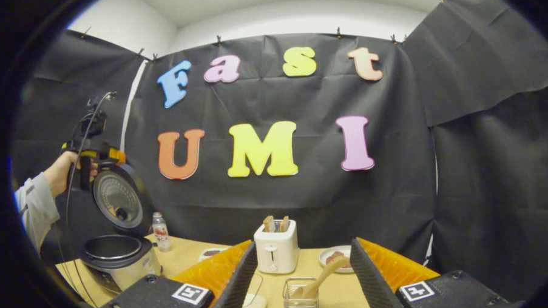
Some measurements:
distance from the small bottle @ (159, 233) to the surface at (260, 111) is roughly 854 millimetres
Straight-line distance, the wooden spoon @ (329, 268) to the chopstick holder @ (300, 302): 122 millimetres.
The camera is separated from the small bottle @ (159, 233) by 666 millimetres.
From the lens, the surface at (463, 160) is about 574 millimetres away.
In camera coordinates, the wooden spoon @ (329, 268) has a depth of 296 millimetres.
